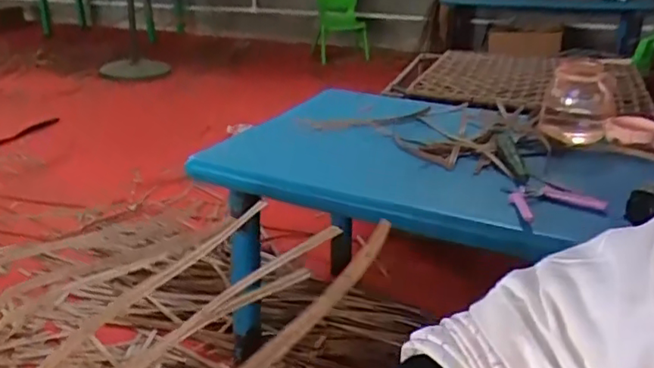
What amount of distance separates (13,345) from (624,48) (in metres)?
2.027

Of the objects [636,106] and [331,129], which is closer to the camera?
[331,129]

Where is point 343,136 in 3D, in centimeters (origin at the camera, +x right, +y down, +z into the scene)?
(3.1, -8.9, 109.2)

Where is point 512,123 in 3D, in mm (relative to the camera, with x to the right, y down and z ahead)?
(338, -111, 1057)

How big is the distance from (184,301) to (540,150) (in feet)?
2.977

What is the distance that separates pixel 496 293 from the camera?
34.1cm

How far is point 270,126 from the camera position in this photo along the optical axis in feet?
3.620

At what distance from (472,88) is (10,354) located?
118.3 cm

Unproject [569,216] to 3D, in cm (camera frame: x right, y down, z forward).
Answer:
(32.8, 4.5, 78.6)

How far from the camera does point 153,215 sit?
1.870 m

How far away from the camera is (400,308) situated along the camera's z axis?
123.5cm

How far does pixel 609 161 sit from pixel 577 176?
60 mm

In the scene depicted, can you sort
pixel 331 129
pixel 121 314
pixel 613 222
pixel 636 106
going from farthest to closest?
pixel 121 314 → pixel 636 106 → pixel 331 129 → pixel 613 222

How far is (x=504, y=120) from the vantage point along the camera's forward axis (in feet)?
3.526

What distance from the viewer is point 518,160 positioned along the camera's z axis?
893 millimetres

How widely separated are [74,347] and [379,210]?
2.938 ft

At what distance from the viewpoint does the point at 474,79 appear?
1248mm

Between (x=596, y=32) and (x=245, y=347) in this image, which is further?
(x=596, y=32)

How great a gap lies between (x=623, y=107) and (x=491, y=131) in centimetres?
36.5

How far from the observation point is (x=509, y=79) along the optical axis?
1263 mm

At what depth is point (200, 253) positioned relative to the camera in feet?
5.415

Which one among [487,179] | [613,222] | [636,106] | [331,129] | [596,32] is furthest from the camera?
[596,32]

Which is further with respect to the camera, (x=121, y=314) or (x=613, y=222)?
(x=121, y=314)
